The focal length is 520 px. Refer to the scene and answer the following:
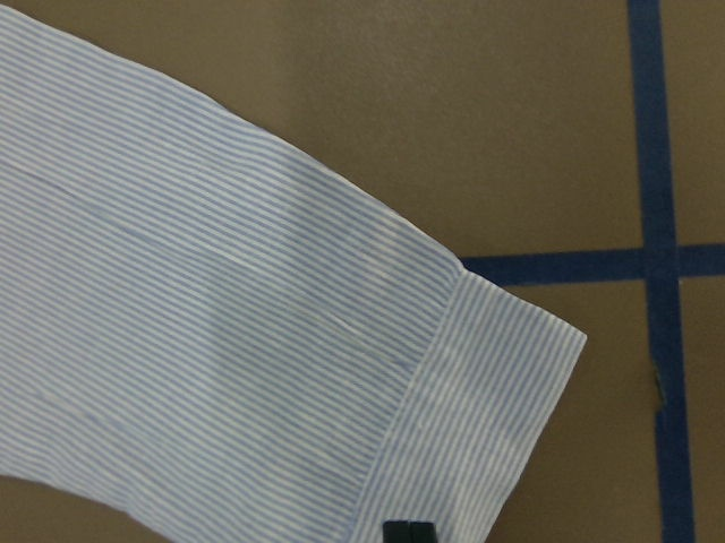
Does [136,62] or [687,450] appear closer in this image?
[687,450]

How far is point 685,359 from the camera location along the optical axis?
16.1 centimetres

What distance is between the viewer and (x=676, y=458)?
0.527ft

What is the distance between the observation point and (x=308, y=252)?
173 mm

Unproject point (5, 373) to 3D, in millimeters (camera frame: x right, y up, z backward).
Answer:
(-126, -36, -183)

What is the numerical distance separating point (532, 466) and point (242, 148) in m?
0.140

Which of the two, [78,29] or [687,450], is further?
[78,29]

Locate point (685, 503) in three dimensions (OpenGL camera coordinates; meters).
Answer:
(0.099, -0.072, -0.160)

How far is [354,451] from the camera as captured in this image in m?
0.168

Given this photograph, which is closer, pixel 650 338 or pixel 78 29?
pixel 650 338

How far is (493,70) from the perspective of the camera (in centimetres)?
16.9

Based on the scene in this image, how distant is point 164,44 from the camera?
0.592 ft

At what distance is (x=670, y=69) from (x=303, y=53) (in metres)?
0.118

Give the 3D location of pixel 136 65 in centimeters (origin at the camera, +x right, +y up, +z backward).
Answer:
(-7.9, 7.1, -18.1)

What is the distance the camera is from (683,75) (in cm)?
16.4

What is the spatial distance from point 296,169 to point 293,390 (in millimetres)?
73

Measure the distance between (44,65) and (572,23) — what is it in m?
0.181

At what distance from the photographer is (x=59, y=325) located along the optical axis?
18.1 centimetres

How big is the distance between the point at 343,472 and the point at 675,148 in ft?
0.480

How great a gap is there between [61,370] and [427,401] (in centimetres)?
12.6

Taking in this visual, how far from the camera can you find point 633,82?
16.5 cm
